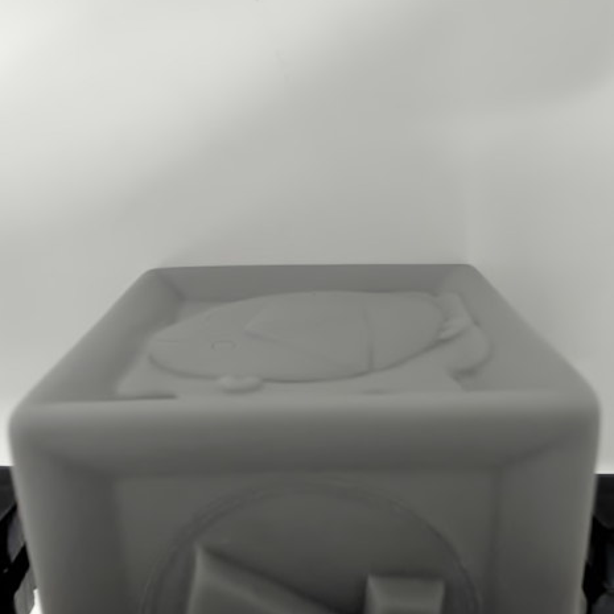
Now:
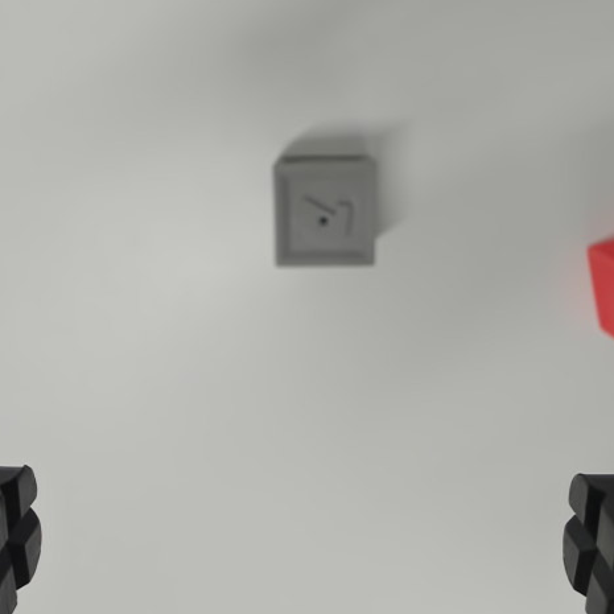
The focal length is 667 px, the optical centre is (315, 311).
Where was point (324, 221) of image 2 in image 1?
out of view
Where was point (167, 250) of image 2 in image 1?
out of view
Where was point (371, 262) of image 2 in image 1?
out of view
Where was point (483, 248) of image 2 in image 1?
out of view
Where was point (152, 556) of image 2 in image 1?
out of view
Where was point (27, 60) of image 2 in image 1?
out of view
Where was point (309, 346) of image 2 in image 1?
out of view
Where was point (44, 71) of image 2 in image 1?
out of view
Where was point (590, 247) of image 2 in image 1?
out of view
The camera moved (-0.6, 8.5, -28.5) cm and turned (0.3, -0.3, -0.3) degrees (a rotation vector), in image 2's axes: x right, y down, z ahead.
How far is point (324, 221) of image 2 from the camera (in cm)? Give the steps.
In image 1: out of view, so can't triangulate
Depth by eye ≈ 35.8 cm
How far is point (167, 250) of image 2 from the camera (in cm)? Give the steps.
In image 1: out of view, so can't triangulate
Depth by eye ≈ 41.4 cm
